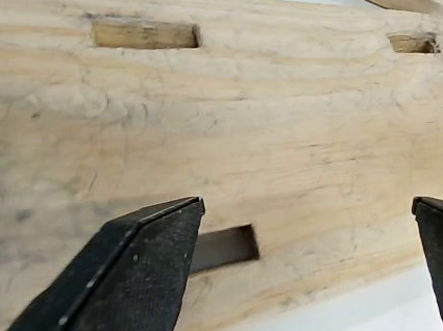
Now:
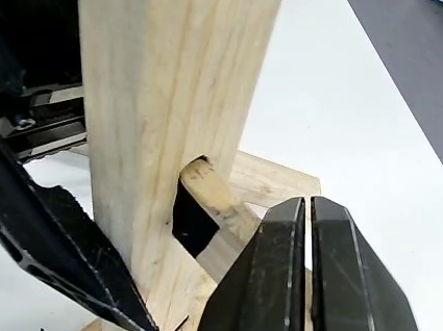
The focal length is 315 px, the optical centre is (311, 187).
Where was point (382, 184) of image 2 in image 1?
out of view
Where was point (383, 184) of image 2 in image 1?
out of view
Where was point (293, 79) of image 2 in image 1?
out of view
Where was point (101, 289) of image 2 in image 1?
on the gripper
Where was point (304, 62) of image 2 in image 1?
out of view
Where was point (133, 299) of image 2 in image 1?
on the gripper
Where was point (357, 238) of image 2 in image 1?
on the gripper
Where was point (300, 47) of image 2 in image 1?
out of view
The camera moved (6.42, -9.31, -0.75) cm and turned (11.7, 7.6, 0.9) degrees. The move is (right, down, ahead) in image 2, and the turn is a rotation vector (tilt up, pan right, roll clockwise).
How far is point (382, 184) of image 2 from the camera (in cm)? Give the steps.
Same point in image 1: out of view, so can't triangulate
Estimated depth ≈ 34.2 cm
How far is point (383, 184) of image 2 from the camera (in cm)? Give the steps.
Same point in image 1: out of view, so can't triangulate
Estimated depth ≈ 34.3 cm
